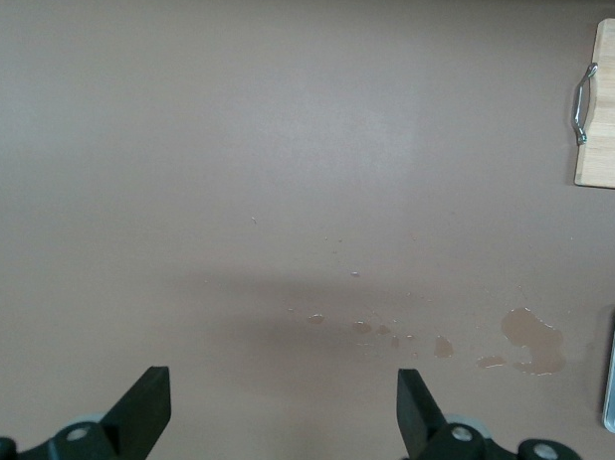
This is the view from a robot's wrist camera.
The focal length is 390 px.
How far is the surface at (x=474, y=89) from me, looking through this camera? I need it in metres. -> 0.574 metres
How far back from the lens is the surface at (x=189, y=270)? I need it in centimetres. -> 61.8 centimetres
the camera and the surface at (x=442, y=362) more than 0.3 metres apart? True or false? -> True
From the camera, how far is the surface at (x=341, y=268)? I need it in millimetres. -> 607 millimetres
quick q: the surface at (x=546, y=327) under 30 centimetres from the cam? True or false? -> False
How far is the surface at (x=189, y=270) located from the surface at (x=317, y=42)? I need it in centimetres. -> 40.5 centimetres
